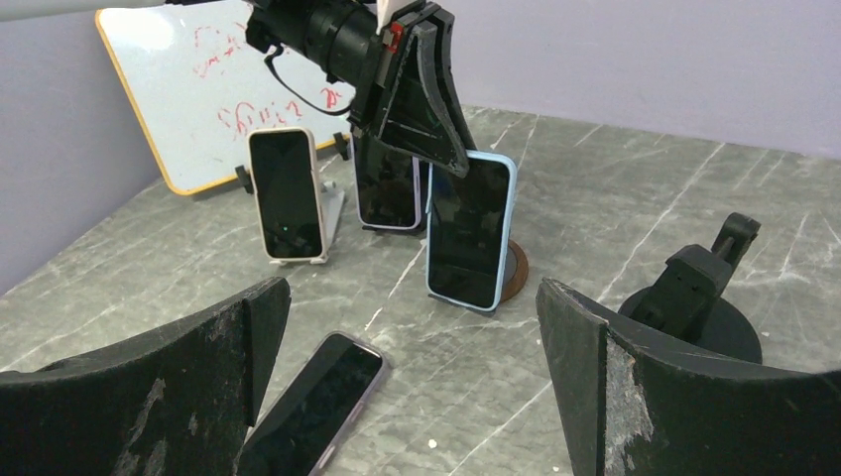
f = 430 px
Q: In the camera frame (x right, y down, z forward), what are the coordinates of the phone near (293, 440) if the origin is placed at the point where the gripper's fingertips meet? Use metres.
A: (-0.110, 0.156, 0.216)
